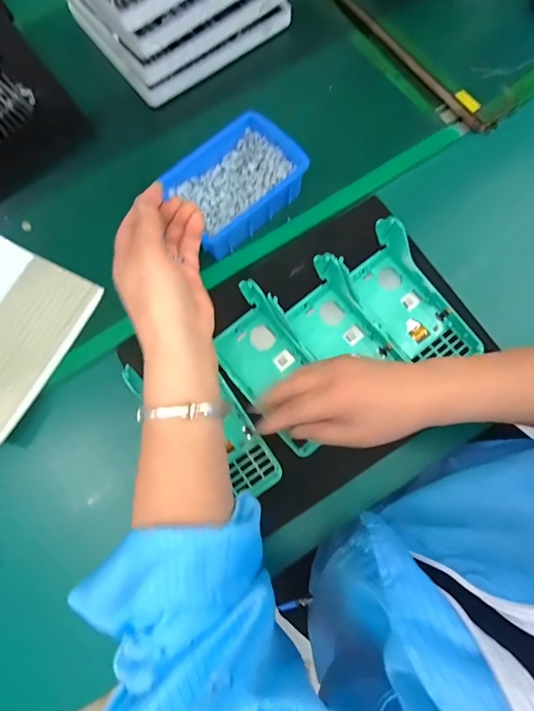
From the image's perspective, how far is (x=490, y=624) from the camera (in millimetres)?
189

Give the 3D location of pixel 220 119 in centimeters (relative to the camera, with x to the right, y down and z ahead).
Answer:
(-6.5, -32.9, 55.4)

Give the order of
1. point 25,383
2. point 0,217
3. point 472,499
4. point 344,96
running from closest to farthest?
1. point 472,499
2. point 25,383
3. point 0,217
4. point 344,96

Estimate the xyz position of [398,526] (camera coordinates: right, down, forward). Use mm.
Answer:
(106, 138, 321)

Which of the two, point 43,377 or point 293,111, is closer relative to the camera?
point 43,377

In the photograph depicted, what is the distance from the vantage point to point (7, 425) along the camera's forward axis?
0.41m

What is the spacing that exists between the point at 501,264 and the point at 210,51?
0.59 meters

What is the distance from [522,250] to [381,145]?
1.146ft

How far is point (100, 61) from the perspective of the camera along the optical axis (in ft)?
1.74

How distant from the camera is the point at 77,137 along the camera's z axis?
0.50m

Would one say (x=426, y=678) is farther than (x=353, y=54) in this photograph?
No

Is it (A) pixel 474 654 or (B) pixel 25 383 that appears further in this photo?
(B) pixel 25 383

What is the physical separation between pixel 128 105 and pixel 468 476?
0.57m

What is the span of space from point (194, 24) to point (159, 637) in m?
0.60

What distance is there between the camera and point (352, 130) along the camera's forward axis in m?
0.55

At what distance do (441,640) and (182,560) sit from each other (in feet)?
0.45

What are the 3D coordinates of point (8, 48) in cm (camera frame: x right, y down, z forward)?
(-34.7, -41.3, 53.5)

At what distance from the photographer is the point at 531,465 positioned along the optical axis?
0.908ft

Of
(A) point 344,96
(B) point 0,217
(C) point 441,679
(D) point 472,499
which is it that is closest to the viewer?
(C) point 441,679

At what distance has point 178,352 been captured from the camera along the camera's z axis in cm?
26.7

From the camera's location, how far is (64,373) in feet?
1.47

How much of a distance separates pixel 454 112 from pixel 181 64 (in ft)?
1.14

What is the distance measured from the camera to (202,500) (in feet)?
0.84
